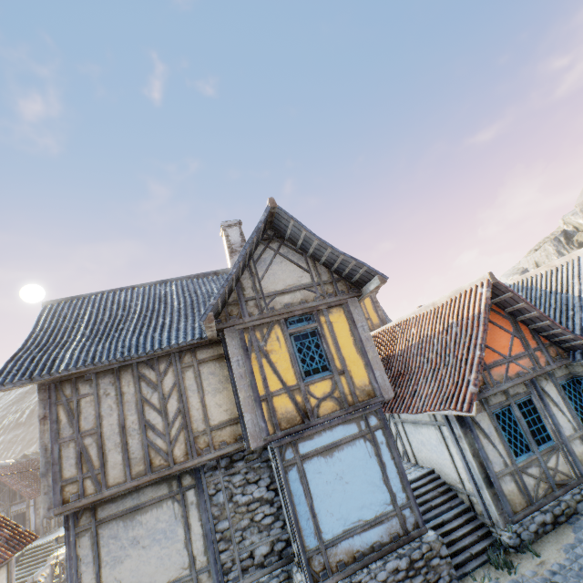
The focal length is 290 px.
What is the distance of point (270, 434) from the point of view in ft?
23.3

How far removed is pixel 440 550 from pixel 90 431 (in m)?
8.64

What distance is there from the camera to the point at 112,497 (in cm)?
720

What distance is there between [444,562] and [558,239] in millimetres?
47352

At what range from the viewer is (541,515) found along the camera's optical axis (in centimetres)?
729

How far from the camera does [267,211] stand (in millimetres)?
8000

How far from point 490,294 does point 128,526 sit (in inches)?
433

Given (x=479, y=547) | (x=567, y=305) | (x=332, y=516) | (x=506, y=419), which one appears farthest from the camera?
(x=567, y=305)

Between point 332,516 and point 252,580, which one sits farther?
point 252,580

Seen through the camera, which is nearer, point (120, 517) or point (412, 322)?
point (120, 517)

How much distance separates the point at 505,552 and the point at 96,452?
10.1m

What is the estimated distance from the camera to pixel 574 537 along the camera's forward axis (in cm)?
673

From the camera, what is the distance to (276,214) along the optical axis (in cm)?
841

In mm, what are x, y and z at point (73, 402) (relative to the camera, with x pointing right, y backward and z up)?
(-5432, -7258, -2756)

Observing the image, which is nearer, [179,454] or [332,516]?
[332,516]

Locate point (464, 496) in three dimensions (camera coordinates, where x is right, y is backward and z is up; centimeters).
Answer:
(481, -812, -569)

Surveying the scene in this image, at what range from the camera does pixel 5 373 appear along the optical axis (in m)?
6.93

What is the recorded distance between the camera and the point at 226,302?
26.1ft

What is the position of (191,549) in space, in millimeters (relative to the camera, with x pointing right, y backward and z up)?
(-2437, -7121, -6309)

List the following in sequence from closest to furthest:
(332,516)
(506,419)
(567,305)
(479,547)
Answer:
(332,516) < (479,547) < (506,419) < (567,305)

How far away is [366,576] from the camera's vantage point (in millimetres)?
6191

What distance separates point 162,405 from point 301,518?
4.28m

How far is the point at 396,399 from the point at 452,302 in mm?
3730
